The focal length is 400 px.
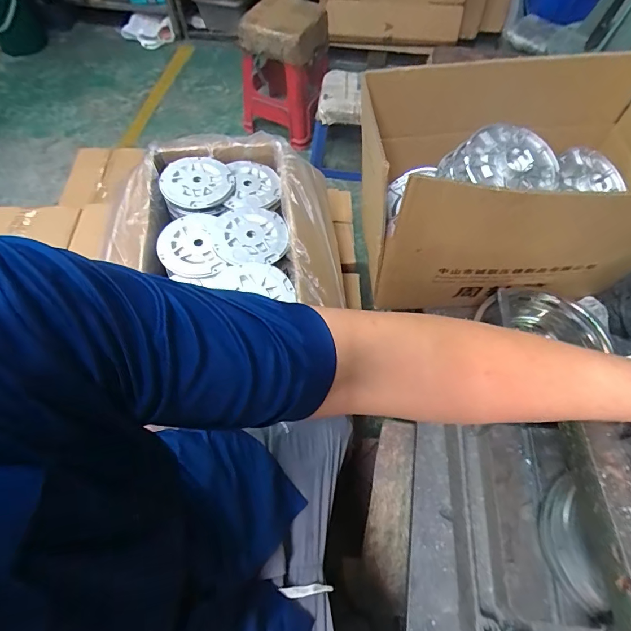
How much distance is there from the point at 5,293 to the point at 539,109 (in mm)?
804

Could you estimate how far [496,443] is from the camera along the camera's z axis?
56.4 centimetres

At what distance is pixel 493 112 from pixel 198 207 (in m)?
0.550

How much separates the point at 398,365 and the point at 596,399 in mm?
147

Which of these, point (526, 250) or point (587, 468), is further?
point (526, 250)

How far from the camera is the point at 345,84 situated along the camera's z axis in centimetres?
156.5

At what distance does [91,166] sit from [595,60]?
4.691 ft

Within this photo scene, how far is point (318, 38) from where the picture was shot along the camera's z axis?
1575mm

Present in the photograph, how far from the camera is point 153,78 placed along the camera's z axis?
219.4 centimetres

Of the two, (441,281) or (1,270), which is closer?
(1,270)

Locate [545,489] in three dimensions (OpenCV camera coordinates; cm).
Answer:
(31.6, 23.9, 54.6)

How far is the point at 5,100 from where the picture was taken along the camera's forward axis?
198.4 cm

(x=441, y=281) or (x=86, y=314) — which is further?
(x=441, y=281)

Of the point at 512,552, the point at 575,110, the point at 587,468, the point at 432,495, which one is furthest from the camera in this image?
the point at 575,110

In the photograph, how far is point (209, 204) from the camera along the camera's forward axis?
0.743 meters

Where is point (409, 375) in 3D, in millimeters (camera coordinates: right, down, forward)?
(67, 42, 282)

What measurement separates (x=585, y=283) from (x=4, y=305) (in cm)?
81.7

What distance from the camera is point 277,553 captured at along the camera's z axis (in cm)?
52.2

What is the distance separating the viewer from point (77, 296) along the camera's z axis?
205mm

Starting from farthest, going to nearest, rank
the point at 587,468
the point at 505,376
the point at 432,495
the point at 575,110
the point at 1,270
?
the point at 575,110
the point at 432,495
the point at 587,468
the point at 505,376
the point at 1,270

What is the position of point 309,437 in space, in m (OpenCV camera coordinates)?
(-0.010, 0.195, 0.638)

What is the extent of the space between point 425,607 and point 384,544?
405 mm

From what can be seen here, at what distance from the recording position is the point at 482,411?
29.5 cm
